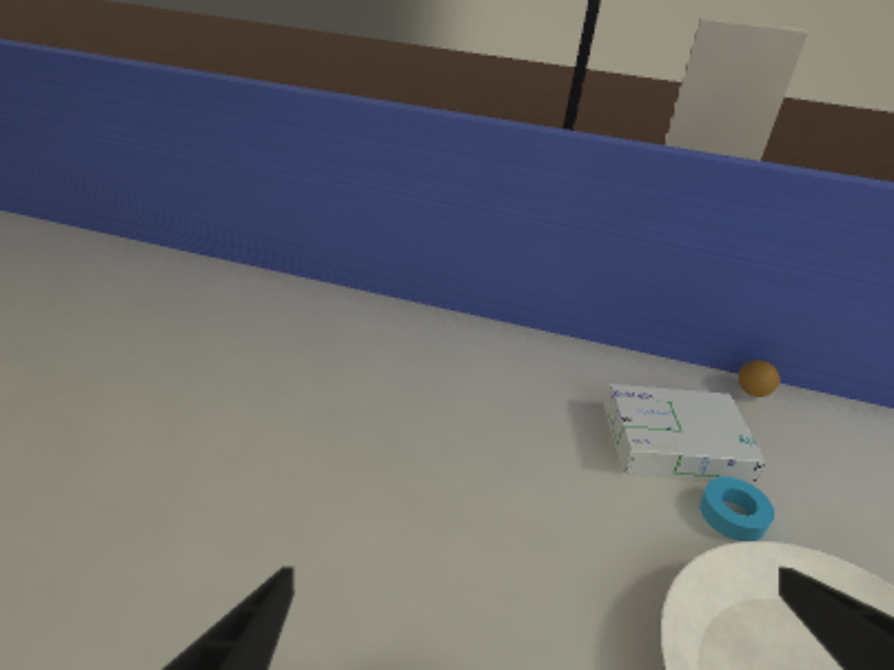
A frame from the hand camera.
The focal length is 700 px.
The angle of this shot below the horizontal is 36 deg.
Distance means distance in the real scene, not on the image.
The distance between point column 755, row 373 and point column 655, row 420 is 0.16 m.
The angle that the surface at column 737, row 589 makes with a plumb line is 53 deg.
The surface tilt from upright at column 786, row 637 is 90 deg.
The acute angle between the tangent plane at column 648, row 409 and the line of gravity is 90 deg.
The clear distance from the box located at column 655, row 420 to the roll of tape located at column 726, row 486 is 0.01 m.
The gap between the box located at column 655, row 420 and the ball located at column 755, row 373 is 0.05 m.
